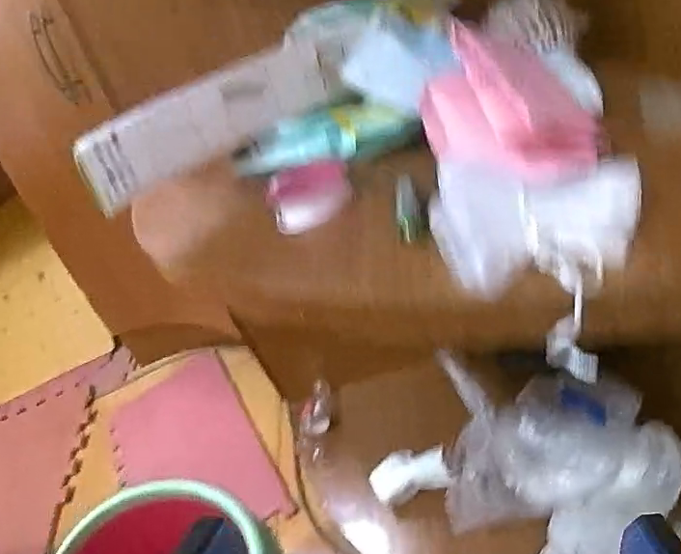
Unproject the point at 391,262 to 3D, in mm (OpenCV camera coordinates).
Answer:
(20, -6, 238)

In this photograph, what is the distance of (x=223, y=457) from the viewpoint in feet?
2.890

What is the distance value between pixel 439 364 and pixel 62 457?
797 millimetres

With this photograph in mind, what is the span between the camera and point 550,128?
23.0cm

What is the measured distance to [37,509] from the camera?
0.944 meters

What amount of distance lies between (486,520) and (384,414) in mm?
223

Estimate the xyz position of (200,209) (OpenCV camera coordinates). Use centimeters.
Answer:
(-9.1, -4.4, 37.5)

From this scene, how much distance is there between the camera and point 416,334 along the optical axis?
220 mm

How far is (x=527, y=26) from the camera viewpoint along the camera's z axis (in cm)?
34.5

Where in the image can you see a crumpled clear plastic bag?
(559,469)

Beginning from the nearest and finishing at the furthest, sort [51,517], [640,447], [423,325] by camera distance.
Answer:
[423,325]
[640,447]
[51,517]

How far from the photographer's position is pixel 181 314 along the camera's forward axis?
1025 millimetres

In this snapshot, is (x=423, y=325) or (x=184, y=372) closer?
(x=423, y=325)

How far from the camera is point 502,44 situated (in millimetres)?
261

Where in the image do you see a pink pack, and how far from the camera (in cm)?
(511, 102), 23.6 cm

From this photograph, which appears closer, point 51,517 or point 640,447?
point 640,447

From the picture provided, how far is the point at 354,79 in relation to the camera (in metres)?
0.297

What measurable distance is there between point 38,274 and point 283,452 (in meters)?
0.868

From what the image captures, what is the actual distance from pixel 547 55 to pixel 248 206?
192 millimetres
